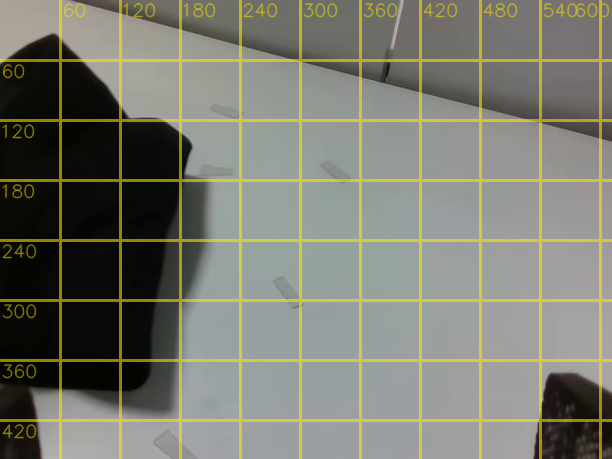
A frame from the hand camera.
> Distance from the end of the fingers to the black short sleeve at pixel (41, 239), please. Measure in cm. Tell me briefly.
Roughly 35.8 centimeters.
